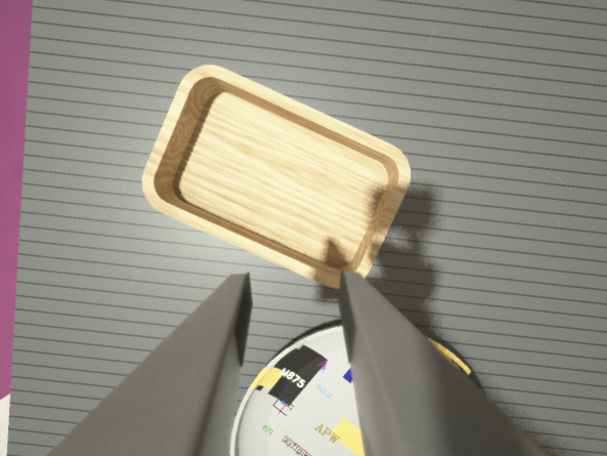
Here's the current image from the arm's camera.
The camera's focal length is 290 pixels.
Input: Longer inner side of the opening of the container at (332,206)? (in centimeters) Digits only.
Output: 16.0
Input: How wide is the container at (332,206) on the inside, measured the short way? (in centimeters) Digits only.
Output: 9.5
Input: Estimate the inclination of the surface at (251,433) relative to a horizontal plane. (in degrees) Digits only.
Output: 24
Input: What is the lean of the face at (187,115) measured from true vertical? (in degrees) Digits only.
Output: 0
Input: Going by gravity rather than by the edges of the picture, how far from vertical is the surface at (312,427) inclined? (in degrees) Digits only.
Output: 90
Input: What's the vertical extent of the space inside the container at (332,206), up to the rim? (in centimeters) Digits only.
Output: 2.9
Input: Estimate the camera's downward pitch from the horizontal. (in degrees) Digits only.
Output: 84
